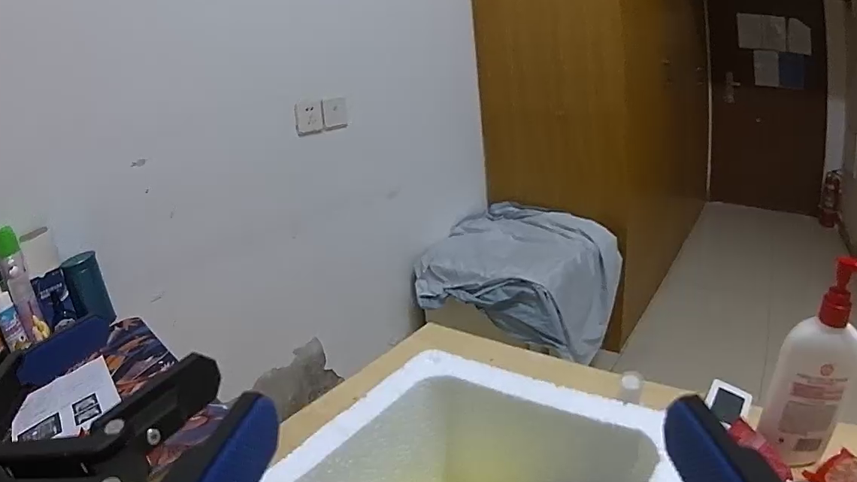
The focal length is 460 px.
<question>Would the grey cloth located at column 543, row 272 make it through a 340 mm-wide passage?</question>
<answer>No.</answer>
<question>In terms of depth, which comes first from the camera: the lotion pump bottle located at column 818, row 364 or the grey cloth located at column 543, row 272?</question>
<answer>lotion pump bottle</answer>
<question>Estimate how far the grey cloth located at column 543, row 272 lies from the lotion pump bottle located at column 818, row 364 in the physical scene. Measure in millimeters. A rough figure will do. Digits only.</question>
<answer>1092</answer>
